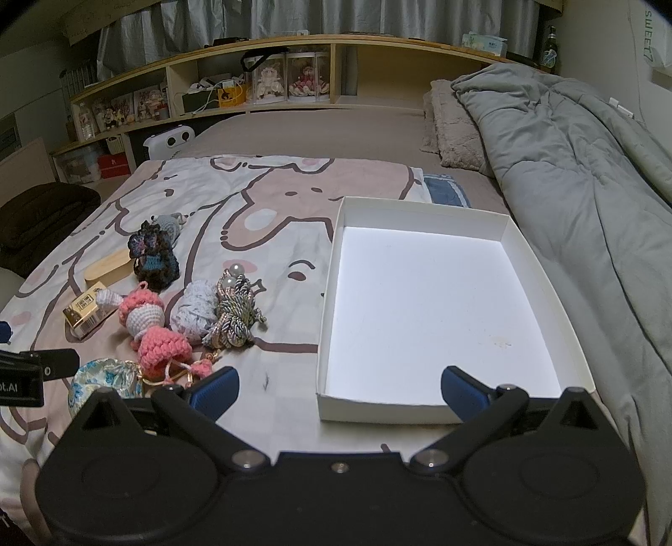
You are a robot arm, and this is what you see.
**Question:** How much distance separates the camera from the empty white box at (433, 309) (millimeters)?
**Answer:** 357mm

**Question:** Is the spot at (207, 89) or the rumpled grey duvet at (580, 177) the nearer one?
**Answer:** the rumpled grey duvet at (580, 177)

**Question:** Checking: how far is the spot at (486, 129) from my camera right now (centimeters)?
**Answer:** 63.7cm

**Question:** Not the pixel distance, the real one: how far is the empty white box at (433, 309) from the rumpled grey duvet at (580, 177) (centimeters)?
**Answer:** 46.4cm

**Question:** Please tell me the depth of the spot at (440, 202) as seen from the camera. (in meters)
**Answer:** 0.545m

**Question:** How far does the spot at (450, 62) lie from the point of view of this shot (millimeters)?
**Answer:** 1042mm

